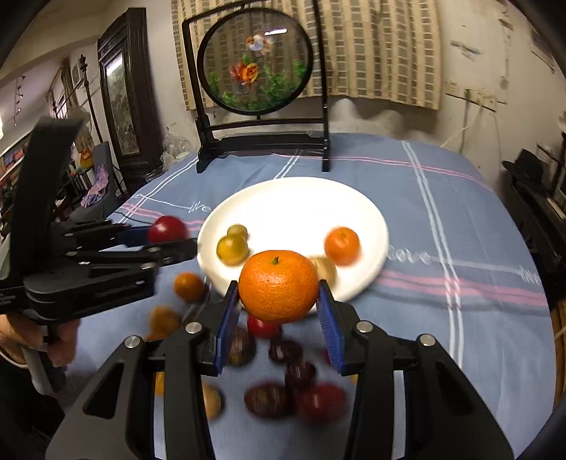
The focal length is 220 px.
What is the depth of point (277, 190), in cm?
37.5
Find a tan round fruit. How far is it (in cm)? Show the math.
Position in the image: (232, 249)
Endpoints: (216, 250), (248, 250)
Size in the image = 248 - 216 = 32 px
Real size ≈ 4.1 cm
Distance from the camera = focal length * real size / size in the image = 220 * 4.1 / 32 = 28.2 cm
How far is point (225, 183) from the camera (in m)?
0.457
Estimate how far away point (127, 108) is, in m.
1.119
